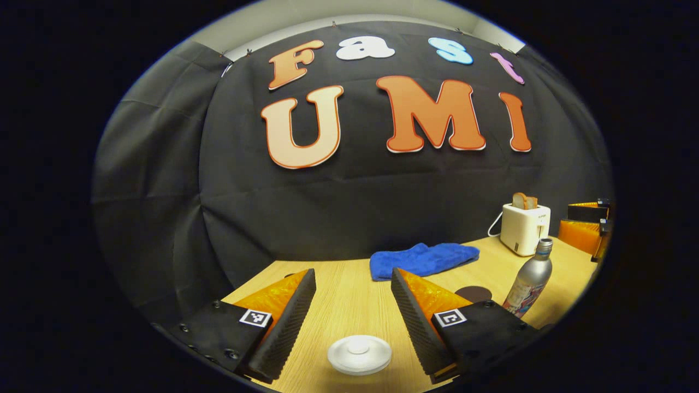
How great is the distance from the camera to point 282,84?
0.531 m

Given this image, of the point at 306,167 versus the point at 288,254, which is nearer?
the point at 306,167

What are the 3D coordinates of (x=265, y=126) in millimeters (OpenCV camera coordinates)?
(-335, -333, 574)

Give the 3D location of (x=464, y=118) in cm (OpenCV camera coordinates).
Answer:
(40.7, -33.1, 45.9)

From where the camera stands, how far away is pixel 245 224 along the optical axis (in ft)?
2.014

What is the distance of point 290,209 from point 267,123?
0.395 m

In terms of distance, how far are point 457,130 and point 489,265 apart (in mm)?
501

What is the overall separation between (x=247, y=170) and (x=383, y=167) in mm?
514

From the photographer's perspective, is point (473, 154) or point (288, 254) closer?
point (473, 154)

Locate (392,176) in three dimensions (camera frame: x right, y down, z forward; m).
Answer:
(0.135, -0.090, 0.548)

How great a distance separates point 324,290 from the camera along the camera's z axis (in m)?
0.428

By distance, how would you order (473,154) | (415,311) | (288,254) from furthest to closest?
(288,254) > (473,154) > (415,311)

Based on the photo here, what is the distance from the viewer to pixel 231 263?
0.609 m

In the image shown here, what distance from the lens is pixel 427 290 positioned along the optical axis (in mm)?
99

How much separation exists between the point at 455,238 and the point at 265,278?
0.709m

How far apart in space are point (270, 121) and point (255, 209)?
0.399 meters

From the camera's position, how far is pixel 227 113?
1.809ft

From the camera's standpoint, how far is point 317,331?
0.815 ft

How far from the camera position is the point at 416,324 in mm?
69

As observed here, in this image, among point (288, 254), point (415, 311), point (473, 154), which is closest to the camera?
point (415, 311)

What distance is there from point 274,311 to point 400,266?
0.462m

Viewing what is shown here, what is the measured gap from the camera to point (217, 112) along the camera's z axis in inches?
21.07

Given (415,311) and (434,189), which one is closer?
(415,311)
